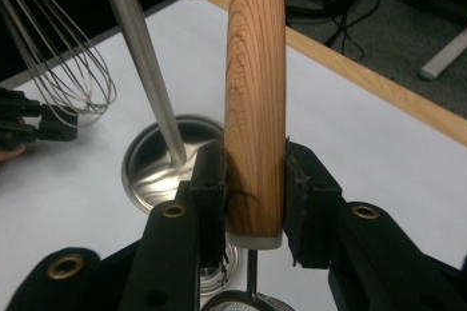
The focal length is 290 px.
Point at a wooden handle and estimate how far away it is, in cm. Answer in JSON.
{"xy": [254, 116], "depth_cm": 9.6}
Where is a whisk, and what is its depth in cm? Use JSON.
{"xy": [74, 83], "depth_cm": 44.3}
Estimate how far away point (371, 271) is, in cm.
5.4
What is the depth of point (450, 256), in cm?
28.4
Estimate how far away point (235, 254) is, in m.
0.29
